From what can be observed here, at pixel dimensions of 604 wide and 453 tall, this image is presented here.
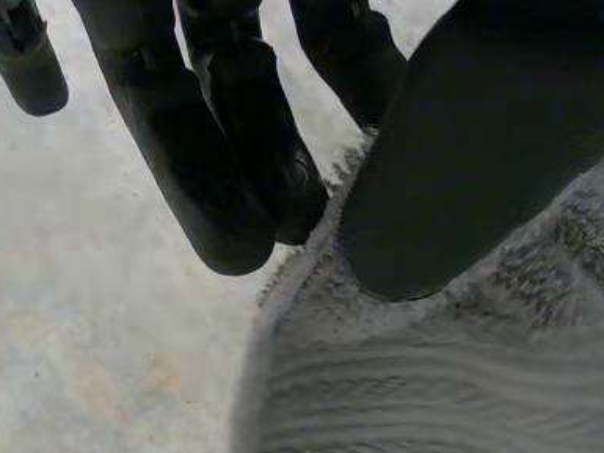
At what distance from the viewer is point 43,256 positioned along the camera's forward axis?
1.925 ft

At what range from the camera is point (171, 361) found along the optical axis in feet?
1.879

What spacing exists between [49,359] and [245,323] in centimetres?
18.5

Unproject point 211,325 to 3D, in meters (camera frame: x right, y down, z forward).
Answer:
(-0.087, 0.095, 0.583)

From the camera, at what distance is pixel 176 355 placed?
574 millimetres

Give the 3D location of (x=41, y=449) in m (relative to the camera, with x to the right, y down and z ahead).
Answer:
(-0.238, 0.204, 0.547)

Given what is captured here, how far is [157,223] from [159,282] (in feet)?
0.192

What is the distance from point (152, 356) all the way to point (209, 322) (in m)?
0.062

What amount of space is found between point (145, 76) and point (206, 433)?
486 mm

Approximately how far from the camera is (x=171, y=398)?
56.5cm

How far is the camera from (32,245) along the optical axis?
589mm

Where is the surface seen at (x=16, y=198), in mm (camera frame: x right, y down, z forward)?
(-275, -27, 598)

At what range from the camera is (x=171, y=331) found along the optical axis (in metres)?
0.579

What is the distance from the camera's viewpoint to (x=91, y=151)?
61.3 centimetres

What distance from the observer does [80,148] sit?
2.013ft

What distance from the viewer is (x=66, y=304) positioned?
578 mm
